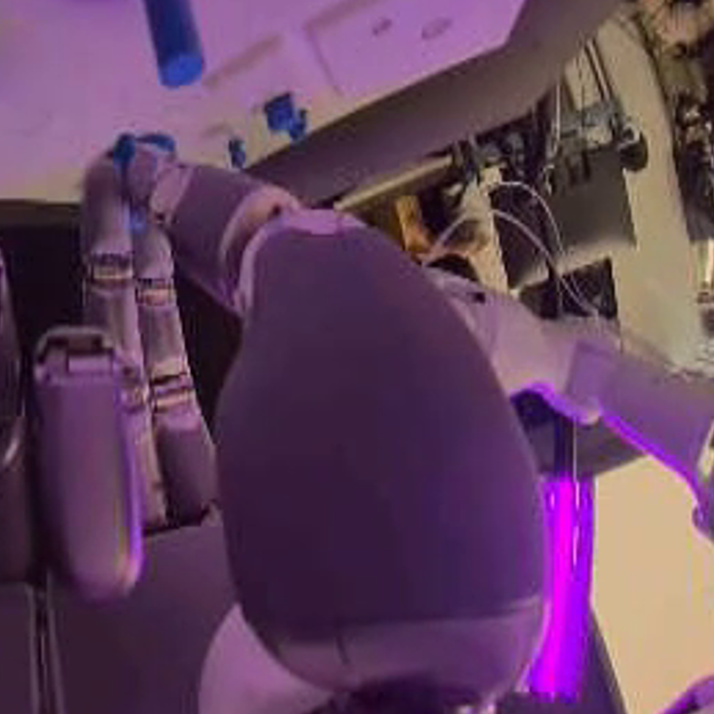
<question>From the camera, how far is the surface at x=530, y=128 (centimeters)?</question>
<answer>About 71.5 centimeters.</answer>
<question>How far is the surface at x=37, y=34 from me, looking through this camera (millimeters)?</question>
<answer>About 81 millimeters.</answer>
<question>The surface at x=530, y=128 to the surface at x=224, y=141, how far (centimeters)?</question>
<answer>About 70.3 centimeters.</answer>
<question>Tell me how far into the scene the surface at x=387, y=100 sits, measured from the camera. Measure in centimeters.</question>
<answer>About 34.3 centimeters.</answer>
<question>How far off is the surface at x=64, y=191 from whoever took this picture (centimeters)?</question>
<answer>About 20.8 centimeters.</answer>
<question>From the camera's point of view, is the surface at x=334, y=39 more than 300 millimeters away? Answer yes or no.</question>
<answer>No.</answer>
